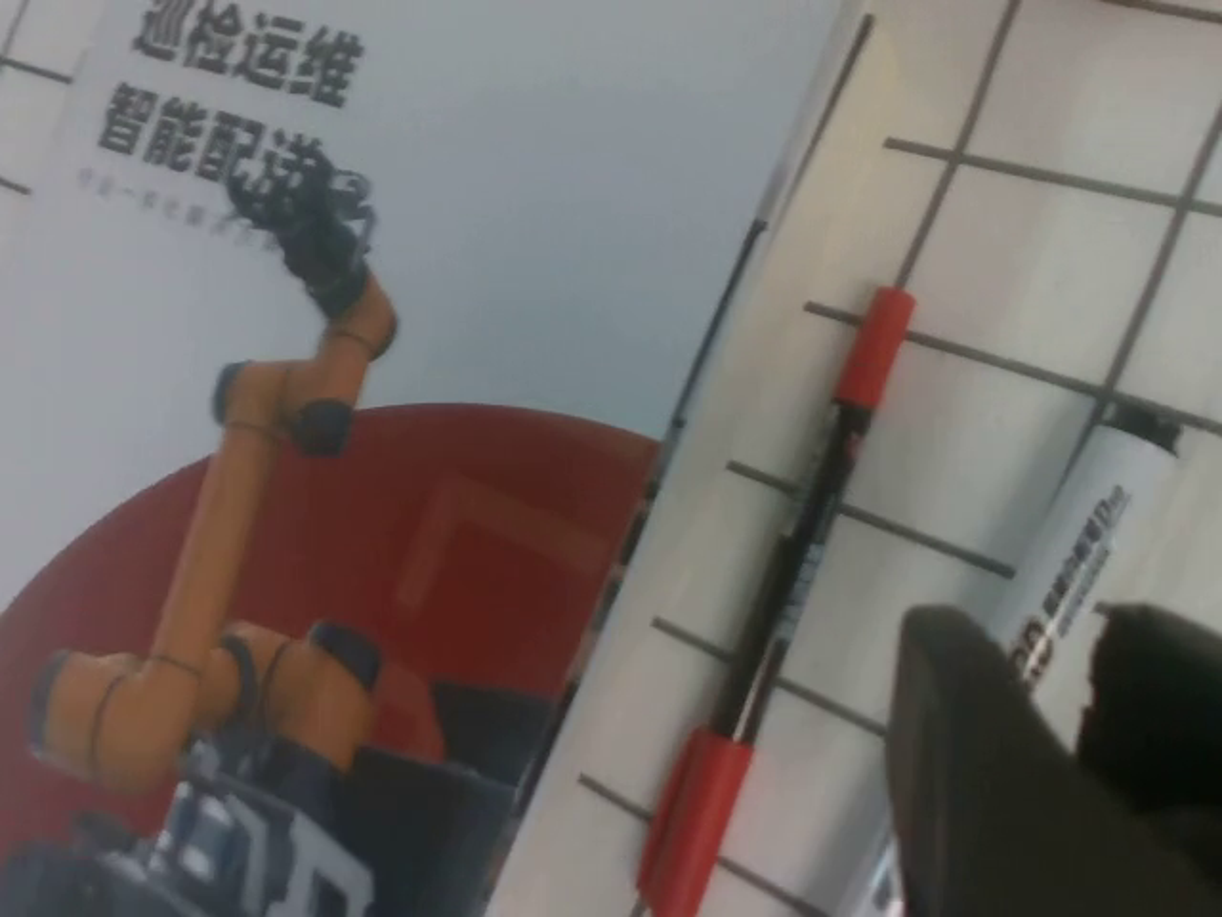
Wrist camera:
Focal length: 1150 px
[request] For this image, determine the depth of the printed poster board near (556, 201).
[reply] Around 25.3 centimetres
